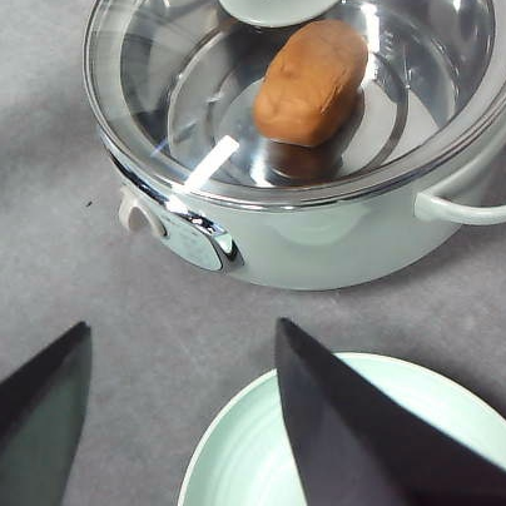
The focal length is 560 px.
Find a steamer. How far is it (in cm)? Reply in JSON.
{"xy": [322, 236], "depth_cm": 28.4}
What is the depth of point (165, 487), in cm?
34.9
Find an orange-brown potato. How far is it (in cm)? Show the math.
Pixel: (312, 82)
Edge pixels: (291, 142), (332, 19)
Apparent size = sqrt((332 - 291)**2 + (142 - 19)**2) = 130 px
Real size ~ 8.3 cm
Depth = focal length * real size / apparent size = 560 * 8.3 / 130 = 35.8 cm
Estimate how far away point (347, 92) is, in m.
0.347
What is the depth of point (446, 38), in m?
0.355
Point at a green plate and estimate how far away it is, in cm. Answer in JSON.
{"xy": [476, 425], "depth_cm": 30.7}
